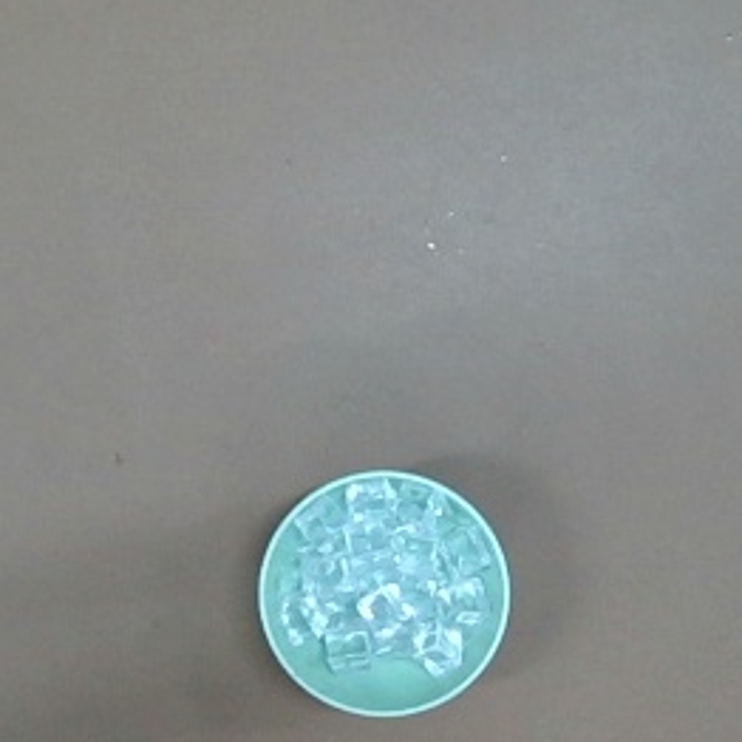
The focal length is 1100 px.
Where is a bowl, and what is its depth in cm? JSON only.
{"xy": [284, 615], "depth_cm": 60.0}
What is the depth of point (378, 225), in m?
0.616
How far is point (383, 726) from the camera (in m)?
0.647
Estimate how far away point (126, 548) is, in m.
0.639
